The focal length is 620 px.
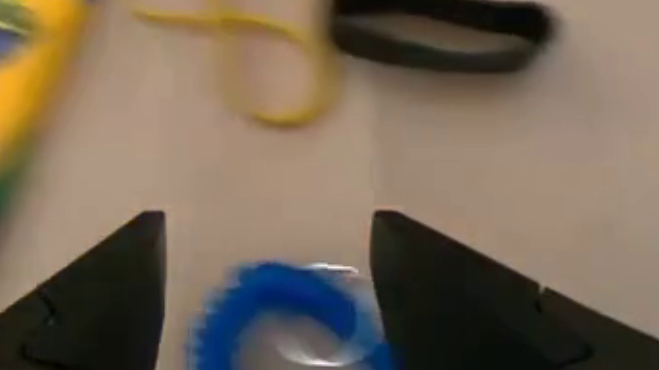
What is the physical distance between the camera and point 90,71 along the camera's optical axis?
0.173 meters

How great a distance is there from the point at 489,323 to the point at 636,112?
0.121 meters

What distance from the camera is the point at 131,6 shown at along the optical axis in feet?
0.583

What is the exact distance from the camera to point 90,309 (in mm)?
67

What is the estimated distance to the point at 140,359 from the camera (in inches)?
3.32

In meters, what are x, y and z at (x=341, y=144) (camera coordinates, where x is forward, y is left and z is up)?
(0.171, -0.003, 0.011)

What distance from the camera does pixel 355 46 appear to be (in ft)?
0.558

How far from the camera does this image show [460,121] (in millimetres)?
173

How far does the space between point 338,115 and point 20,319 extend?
0.119 m

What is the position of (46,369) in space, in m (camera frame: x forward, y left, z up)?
(0.055, 0.026, -0.017)

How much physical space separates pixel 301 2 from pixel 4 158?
0.095 m

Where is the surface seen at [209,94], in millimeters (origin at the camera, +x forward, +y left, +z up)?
(172, 34, 25)

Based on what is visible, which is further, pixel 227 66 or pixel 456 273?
pixel 227 66

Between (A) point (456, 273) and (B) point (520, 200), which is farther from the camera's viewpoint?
(B) point (520, 200)

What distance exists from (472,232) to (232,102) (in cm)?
7.1

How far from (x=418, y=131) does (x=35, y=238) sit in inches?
4.27

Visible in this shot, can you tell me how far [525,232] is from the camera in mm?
167

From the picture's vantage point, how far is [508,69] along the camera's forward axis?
0.172m

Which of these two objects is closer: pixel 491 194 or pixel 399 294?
pixel 399 294

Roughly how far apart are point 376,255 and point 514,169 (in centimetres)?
7.3

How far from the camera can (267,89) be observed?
0.173 meters
